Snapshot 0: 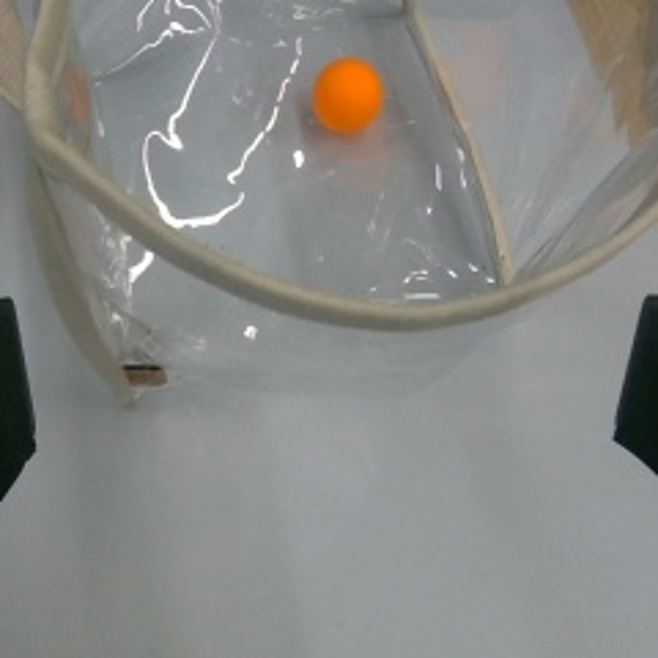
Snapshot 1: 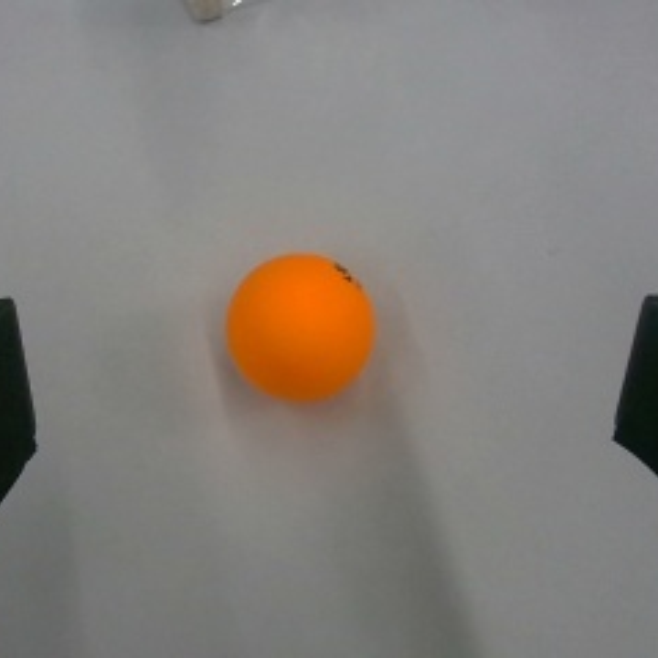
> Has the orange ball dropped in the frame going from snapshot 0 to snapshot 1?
Yes.
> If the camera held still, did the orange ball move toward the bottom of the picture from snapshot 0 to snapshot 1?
Yes.
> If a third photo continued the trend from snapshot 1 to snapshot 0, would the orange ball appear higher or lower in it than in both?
Higher.
